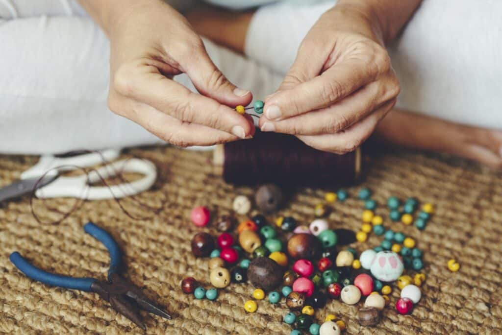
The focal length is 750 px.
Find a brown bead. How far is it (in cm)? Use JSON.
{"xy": [265, 273], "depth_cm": 47.9}
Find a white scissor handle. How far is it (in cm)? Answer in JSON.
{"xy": [102, 191], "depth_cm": 55.1}
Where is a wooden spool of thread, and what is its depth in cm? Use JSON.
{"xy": [285, 163], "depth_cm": 55.1}
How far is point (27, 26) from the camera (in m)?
0.552
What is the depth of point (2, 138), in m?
0.566
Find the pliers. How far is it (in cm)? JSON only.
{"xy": [105, 290], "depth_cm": 46.3}
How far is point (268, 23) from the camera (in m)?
0.609
